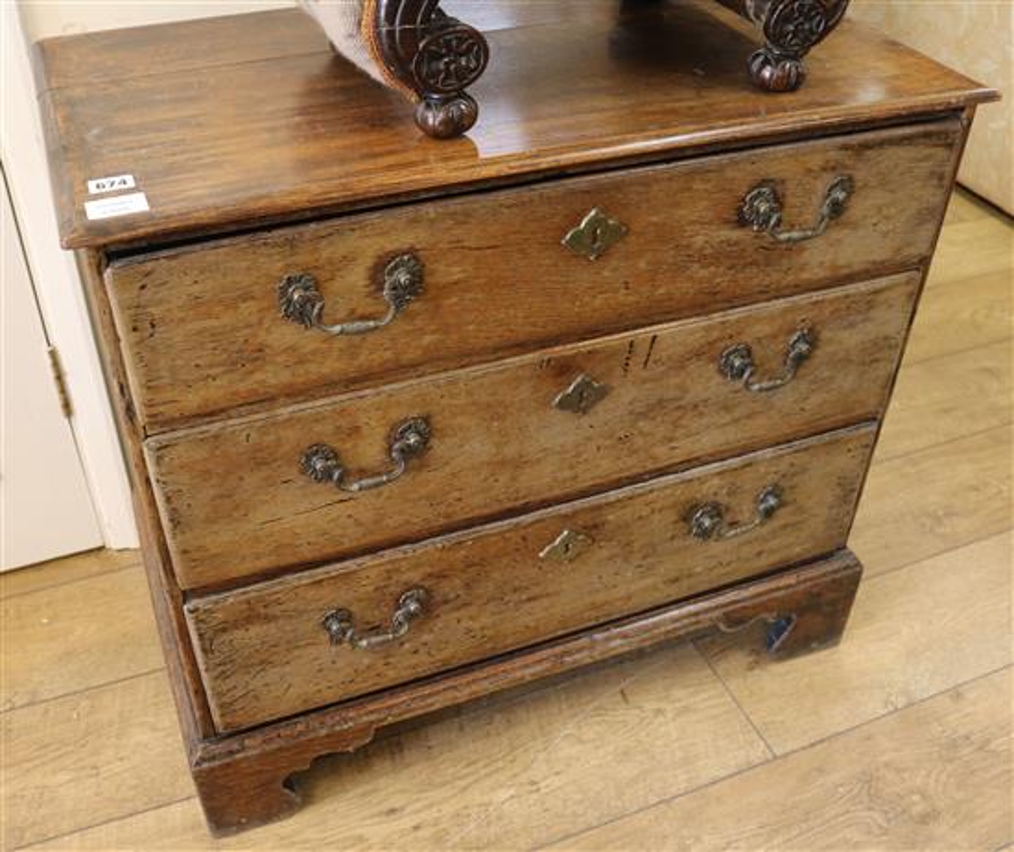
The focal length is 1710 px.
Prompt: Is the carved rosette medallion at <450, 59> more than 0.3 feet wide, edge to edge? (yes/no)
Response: No.

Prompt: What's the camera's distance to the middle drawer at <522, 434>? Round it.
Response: About 5 feet.

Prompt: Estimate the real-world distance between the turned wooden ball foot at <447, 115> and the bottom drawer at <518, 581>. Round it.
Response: ~2 feet

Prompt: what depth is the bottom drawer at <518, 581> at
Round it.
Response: I'd estimate 6 feet.

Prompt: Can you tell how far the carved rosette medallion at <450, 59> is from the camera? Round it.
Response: 5 feet, roughly.

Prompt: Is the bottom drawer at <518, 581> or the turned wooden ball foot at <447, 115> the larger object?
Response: The bottom drawer is the bigger object.

